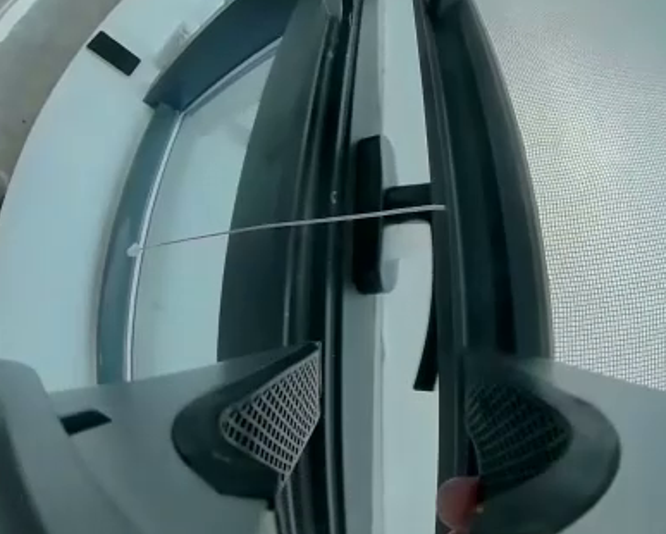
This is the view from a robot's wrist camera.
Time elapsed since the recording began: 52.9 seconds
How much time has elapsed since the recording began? The elapsed time since the recording began is 52.9 seconds.
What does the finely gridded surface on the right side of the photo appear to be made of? Woven mesh
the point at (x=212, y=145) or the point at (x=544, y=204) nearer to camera point at (x=544, y=204)
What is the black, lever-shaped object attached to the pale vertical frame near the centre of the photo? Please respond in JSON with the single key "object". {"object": "window handle"}
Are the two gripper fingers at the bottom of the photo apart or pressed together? Apart
